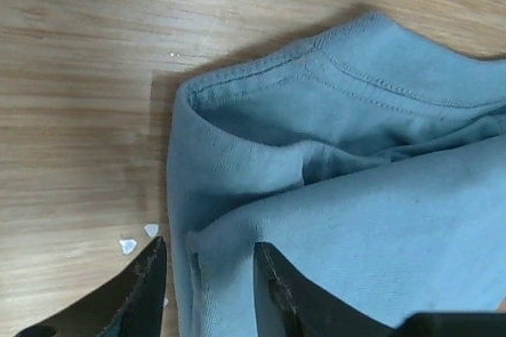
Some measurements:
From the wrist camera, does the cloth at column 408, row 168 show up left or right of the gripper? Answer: right
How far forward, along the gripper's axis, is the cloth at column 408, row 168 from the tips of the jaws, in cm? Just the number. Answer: 3.8
